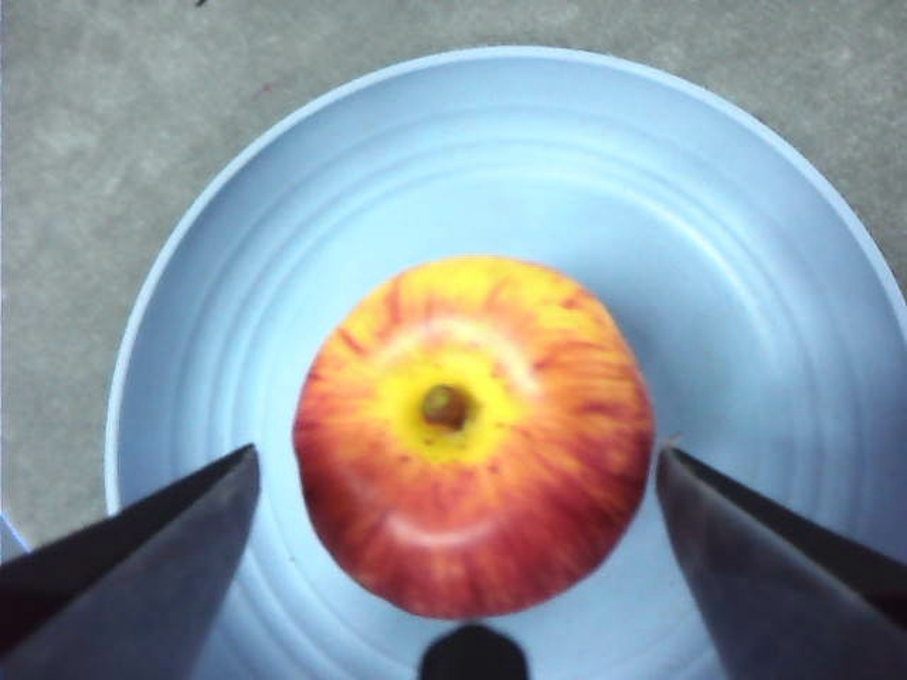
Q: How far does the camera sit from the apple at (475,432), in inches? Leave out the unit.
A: 4.3
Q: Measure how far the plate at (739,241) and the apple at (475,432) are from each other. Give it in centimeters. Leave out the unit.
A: 10.8
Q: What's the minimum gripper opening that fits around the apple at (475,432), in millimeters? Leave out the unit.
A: 64
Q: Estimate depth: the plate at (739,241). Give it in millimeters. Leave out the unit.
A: 176
